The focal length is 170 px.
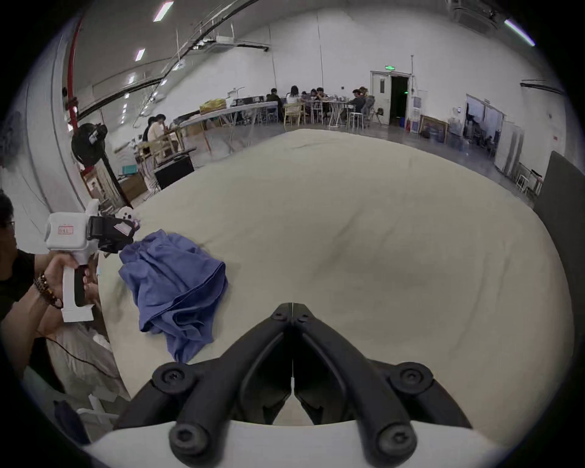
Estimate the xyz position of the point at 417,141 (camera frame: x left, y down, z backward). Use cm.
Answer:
(-349.4, -258.5, -355.8)

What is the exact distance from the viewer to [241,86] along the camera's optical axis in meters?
6.936

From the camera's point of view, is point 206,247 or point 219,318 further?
point 206,247

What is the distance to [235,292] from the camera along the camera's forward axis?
0.818 ft

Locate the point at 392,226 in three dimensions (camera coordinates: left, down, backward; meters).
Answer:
(-0.207, -0.016, -0.322)

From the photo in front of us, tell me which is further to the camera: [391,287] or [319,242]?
[319,242]

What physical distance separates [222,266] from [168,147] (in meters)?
3.718

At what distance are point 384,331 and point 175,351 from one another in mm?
287

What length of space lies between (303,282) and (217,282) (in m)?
0.133

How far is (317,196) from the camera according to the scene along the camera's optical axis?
1.395 feet

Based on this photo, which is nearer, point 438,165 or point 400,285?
point 400,285

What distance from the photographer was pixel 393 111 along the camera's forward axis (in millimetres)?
4782

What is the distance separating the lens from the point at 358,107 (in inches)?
147.63

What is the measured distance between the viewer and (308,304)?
0.226 metres

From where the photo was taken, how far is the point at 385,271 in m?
0.250

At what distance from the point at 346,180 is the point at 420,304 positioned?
15.24 inches

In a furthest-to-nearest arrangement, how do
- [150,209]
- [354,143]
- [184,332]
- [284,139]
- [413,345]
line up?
1. [284,139]
2. [354,143]
3. [150,209]
4. [184,332]
5. [413,345]

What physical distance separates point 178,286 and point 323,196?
14.48 inches

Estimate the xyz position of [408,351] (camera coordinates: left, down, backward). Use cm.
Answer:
(-14.7, 14.8, -15.5)

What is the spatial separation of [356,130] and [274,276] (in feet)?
16.867

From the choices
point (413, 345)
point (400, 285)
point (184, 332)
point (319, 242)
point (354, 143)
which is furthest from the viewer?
point (354, 143)

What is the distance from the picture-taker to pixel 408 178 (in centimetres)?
48.5

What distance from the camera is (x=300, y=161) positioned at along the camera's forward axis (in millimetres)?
629
